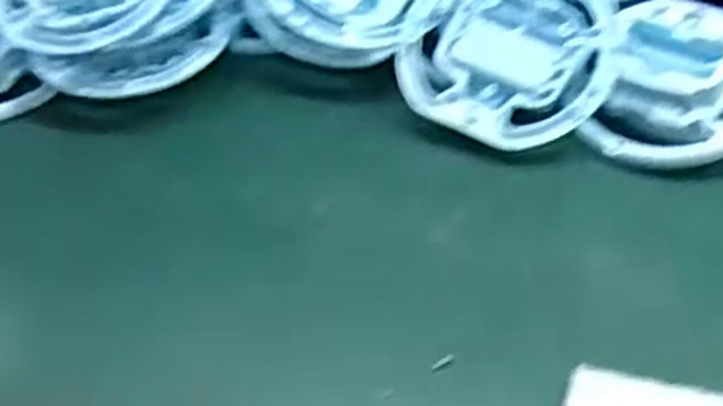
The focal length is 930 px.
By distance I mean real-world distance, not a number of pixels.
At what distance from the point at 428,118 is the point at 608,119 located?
8.6 centimetres

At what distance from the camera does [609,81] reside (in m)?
0.443

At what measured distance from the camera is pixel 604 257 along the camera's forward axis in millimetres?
400

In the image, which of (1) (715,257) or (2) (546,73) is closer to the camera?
(1) (715,257)

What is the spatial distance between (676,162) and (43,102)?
1.056ft

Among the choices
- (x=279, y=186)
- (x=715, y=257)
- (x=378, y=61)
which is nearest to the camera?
(x=715, y=257)

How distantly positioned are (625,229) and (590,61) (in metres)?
0.093

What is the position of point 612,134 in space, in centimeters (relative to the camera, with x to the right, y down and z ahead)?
(12.0, -3.3, 44.4)

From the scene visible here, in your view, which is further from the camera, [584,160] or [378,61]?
[378,61]

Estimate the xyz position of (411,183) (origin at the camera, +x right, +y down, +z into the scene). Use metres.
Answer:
(0.023, -0.009, 0.437)

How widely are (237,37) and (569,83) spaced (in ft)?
0.587

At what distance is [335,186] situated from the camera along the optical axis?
43.5cm

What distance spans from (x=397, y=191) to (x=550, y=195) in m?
0.071

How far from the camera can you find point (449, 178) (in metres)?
0.438

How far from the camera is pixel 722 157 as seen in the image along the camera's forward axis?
1.375ft

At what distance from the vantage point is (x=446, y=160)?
17.49 inches

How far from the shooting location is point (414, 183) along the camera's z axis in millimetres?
437

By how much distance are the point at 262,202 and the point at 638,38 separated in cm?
20.1

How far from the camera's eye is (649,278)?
0.391 meters

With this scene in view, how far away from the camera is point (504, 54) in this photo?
0.465 metres

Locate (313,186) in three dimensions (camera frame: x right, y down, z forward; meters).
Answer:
(-0.022, -0.008, 0.435)

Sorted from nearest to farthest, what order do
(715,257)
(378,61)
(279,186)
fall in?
(715,257), (279,186), (378,61)
